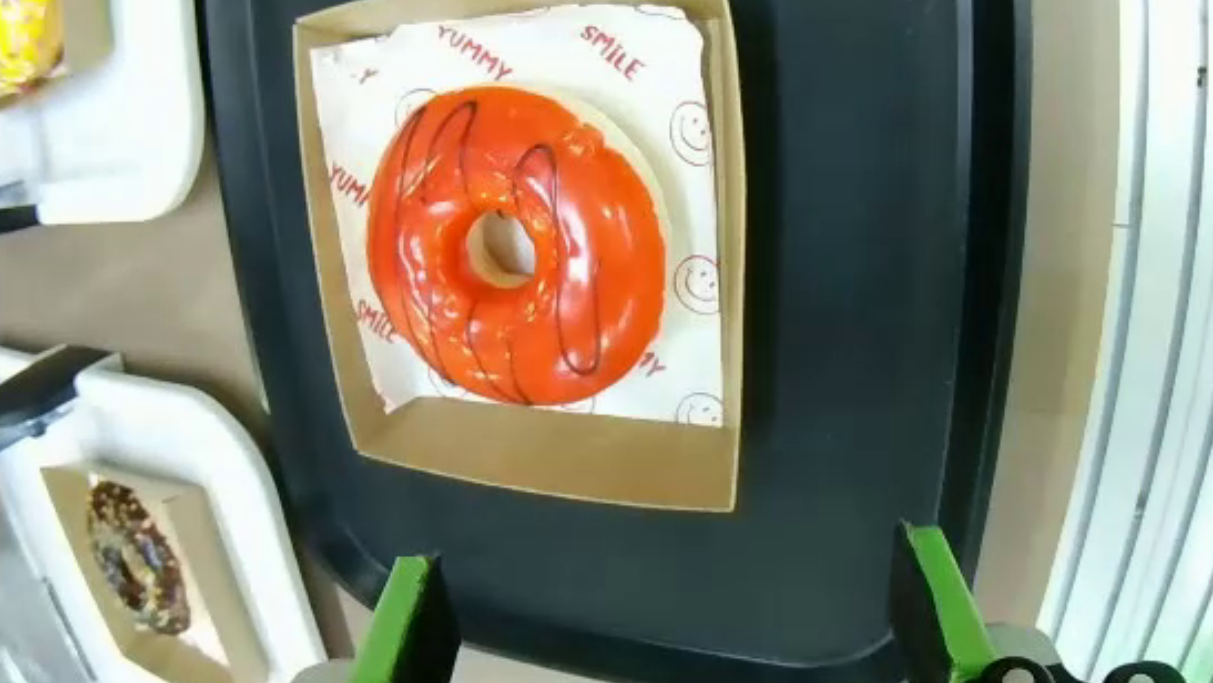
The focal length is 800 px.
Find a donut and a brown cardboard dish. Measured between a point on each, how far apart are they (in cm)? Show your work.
Donut: at (548, 335), depth: about 21.7 cm
Brown cardboard dish: at (588, 457), depth: about 24.6 cm
Gap in the image plane: about 4.0 cm
Depth gap = 24.6 - 21.7 = 2.9 cm
Straight-line distance = sqrt(gap in the image plane^2 + depth gap^2) = sqrt(4.0^2 + 2.9^2) = 4.9 cm
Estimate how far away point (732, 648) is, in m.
0.276
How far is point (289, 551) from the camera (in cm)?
32.2
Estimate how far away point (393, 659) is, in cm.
10.9
